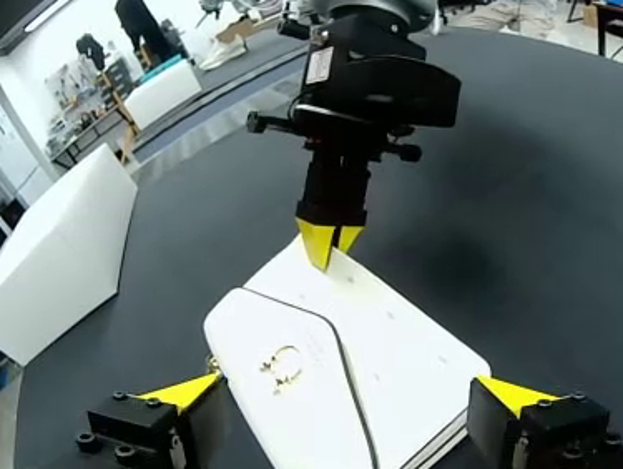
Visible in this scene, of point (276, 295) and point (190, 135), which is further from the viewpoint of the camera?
point (190, 135)

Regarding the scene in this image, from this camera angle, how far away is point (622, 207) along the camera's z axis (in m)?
0.251

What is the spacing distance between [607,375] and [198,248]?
483 mm

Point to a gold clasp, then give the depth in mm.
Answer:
(283, 365), 228 mm

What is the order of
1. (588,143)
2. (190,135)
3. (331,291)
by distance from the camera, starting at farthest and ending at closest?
(190,135)
(588,143)
(331,291)

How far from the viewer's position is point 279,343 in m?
0.241

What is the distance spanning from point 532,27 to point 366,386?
6.123 ft

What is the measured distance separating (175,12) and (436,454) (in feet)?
18.750

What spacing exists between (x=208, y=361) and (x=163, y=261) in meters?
0.222

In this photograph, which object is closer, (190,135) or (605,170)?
(605,170)

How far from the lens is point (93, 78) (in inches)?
170.31

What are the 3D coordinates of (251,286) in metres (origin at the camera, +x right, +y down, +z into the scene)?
(-0.052, 0.045, 0.300)

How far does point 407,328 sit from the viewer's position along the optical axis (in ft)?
0.674

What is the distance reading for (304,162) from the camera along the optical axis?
0.530 metres

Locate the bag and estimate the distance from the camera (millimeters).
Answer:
(364, 396), 188 millimeters

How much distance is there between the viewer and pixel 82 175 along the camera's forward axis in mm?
565

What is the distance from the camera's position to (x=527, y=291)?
243 mm

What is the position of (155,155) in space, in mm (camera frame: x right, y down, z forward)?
(-467, -238, 959)

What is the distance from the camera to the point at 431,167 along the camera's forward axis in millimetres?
407
